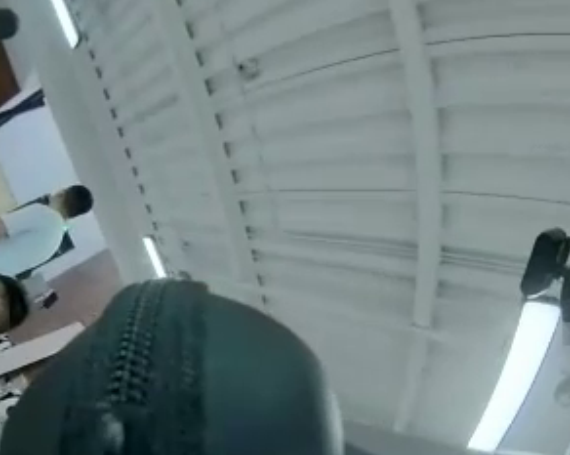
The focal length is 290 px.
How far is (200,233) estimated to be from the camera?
3133mm

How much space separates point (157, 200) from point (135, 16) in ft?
6.596

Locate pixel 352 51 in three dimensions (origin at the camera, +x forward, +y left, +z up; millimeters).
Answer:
(1688, -432, 996)

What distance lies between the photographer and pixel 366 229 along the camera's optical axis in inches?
84.03

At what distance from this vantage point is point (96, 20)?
2495 millimetres

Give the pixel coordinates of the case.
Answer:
(205, 448)

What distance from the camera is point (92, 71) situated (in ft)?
9.498

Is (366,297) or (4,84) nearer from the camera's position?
(366,297)

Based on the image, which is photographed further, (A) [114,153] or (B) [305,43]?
(A) [114,153]

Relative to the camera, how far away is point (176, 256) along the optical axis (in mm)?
3605

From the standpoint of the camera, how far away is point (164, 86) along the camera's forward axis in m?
2.499

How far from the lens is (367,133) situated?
1.862m

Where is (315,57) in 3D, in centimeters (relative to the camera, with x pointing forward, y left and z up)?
(180.2, -23.3, 103.3)

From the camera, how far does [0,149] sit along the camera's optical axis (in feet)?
14.406

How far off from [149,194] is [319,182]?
87.00 inches

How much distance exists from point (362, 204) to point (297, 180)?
0.488 m

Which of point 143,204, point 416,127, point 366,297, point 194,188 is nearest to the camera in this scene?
point 416,127

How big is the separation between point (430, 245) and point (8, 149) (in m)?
7.402
